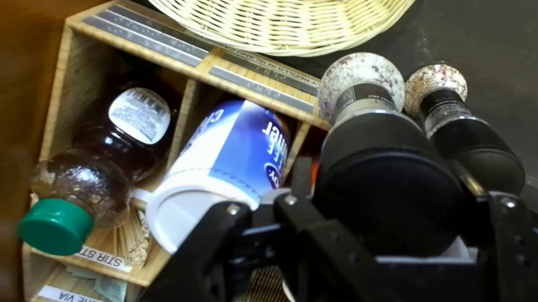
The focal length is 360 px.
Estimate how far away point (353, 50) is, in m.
0.35
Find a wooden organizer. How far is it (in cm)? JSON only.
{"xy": [119, 27], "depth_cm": 28.3}
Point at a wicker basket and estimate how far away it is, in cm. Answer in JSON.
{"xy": [271, 20], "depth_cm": 30.4}
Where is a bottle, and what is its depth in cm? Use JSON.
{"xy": [82, 181], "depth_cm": 25.1}
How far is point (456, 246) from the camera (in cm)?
15.0
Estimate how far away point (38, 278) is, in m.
0.36
